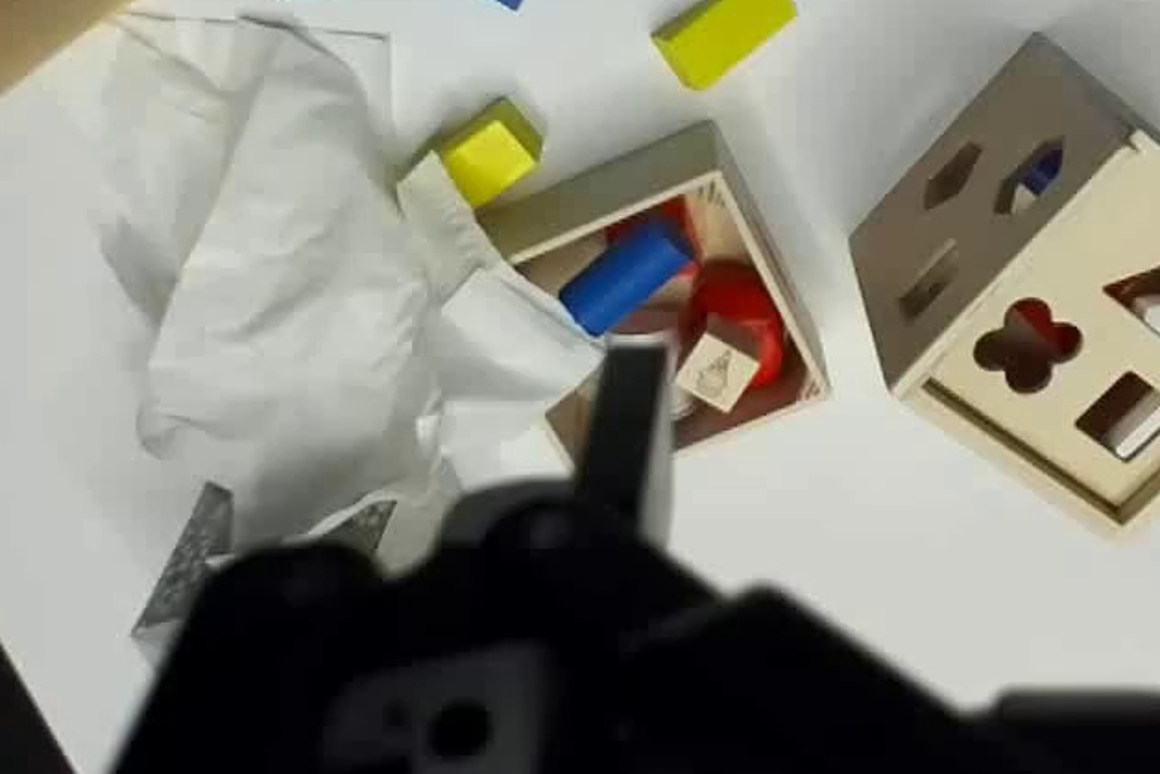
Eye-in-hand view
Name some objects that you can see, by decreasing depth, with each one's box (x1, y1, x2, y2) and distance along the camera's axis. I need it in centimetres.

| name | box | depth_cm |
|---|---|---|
| yellow toy block | [438, 98, 543, 209] | 61.1 |
| blue toy block | [560, 220, 693, 336] | 60.6 |
| wooden shape sorter box | [478, 124, 829, 458] | 60.1 |
| white crumpled tissue | [100, 17, 600, 569] | 59.9 |

